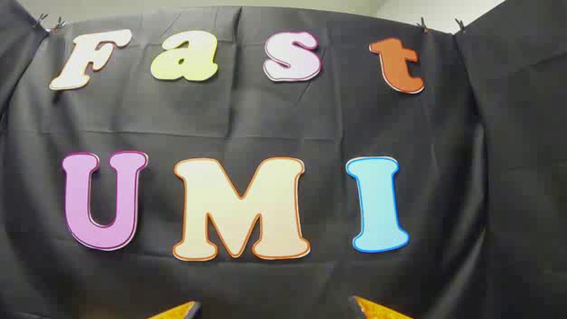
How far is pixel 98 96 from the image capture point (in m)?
0.85

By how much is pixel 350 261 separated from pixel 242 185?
0.37 metres

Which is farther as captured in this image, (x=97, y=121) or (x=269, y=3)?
(x=269, y=3)

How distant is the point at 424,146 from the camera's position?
85.0cm

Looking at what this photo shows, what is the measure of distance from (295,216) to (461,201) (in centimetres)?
55.4

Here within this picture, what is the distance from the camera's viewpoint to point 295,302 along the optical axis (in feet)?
2.23

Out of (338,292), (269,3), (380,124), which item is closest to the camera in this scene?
(338,292)

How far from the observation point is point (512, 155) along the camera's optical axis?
75.9 cm

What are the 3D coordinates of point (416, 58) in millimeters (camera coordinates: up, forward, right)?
(453, 991, 521)

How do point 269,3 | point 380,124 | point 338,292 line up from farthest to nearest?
point 269,3 > point 380,124 > point 338,292

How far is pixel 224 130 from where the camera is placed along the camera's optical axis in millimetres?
845

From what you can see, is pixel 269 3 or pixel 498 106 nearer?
pixel 498 106

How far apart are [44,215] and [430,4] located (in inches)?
87.92

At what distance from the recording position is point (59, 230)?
2.210 ft

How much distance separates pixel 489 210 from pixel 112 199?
1227 millimetres

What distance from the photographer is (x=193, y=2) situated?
2.11m

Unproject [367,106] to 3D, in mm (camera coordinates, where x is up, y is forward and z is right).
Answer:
(194, 893, 270)

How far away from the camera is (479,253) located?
77.9 cm

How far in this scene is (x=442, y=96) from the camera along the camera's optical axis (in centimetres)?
92.2

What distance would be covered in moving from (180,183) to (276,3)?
2.15 m

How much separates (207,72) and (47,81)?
69.1 centimetres

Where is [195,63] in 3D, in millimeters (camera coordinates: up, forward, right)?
(385, 932, -303)

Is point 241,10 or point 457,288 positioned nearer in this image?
point 457,288
